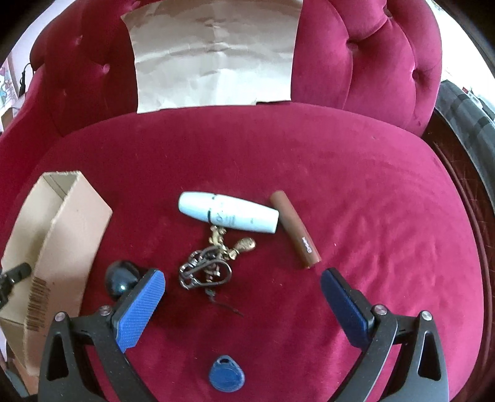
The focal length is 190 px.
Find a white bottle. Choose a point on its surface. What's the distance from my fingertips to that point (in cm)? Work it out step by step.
Where the fingertips would meet: at (245, 266), depth ≈ 12.9 cm
White bottle: at (225, 211), depth ≈ 15.6 cm
Ahead = object depth - fingertip depth = 15.6 - 12.9 = 2.7 cm
Right of the fingertips ≈ -1.6 cm
Down from the fingertips ≈ -3.9 cm
Total distance = √(ahead² + right² + down²) = √(2.7² + (-1.6)² + (-3.9)²) = 5.0 cm
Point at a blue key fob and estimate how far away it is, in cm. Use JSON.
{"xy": [227, 377], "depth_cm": 10.4}
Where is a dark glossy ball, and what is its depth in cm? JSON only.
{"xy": [122, 275], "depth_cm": 11.6}
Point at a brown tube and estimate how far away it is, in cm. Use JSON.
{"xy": [289, 218], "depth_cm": 16.0}
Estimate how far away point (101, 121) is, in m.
0.348
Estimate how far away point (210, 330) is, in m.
0.130
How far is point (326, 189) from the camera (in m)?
0.192
